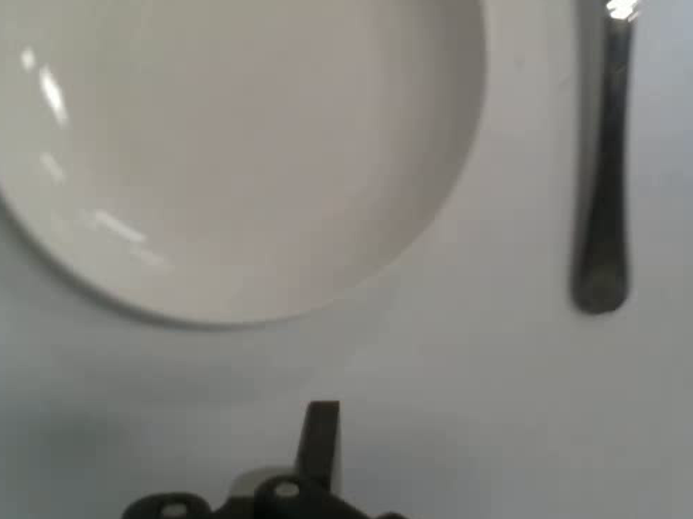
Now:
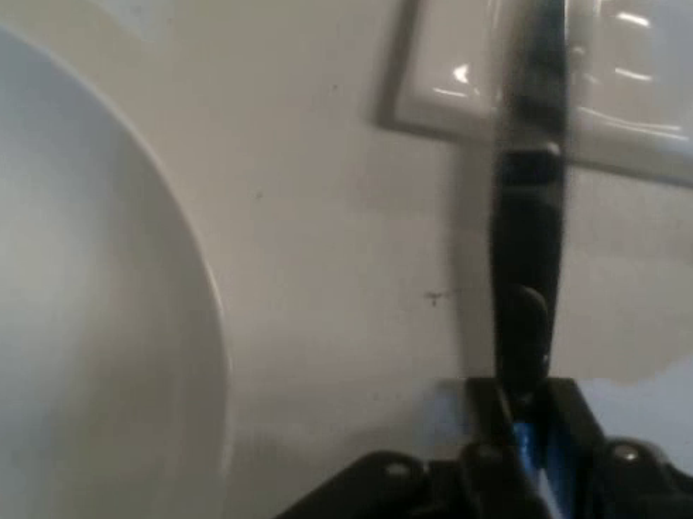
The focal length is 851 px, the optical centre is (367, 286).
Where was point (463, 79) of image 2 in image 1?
out of view
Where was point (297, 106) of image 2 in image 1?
out of view
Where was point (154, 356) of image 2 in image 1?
[409, 15]
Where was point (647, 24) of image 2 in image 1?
out of view
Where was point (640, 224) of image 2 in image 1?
out of view
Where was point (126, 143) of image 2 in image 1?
out of view
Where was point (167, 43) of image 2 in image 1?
out of view
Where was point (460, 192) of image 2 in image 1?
out of view
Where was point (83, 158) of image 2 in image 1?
out of view
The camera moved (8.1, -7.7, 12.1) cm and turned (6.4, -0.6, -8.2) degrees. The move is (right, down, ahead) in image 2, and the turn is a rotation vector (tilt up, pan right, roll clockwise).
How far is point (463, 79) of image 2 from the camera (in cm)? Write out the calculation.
Same point in image 1: out of view, so can't triangulate
Depth by eye ≈ 20.4 cm
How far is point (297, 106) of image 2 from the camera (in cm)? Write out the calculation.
Same point in image 1: out of view, so can't triangulate
Depth by eye ≈ 21.5 cm
